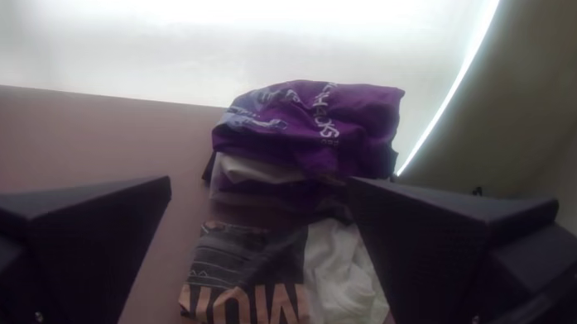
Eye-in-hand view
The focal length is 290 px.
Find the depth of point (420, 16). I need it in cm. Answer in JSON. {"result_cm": 57.2}
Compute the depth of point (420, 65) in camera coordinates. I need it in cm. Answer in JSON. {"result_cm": 68.9}
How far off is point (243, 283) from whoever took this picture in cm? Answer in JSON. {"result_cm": 34.9}
